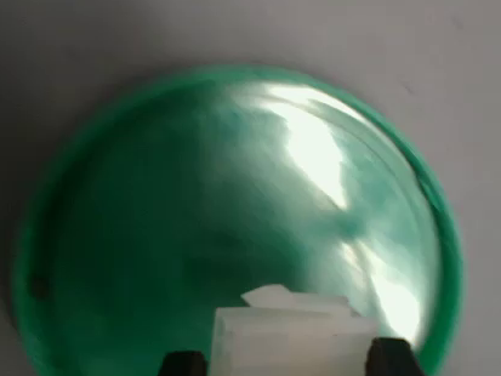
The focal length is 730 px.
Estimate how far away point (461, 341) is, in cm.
16.3
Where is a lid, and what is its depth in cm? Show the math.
Location: (164, 224)
Edge pixels: (12, 293), (441, 193)
Size in the image = sqrt((441 - 12)^2 + (293 - 193)^2) = 441 px
Actual size: about 8.8 cm
Distance = focal length * actual size / size in the image = 730 * 8.8 / 441 = 14.6 cm
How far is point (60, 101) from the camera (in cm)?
14.0
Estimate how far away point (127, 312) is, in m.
0.150
